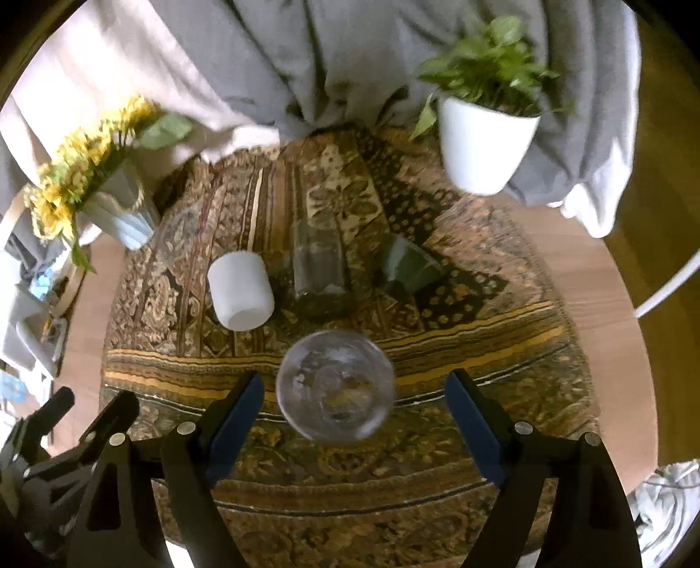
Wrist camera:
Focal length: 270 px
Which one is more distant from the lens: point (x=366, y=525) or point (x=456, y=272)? Point (x=456, y=272)
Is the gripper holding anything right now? No, nothing
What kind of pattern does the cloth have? Ornate floral patches and stripes
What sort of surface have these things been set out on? A wooden tabletop with a cloth
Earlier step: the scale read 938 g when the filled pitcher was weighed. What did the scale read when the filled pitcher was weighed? The scale read 938 g.
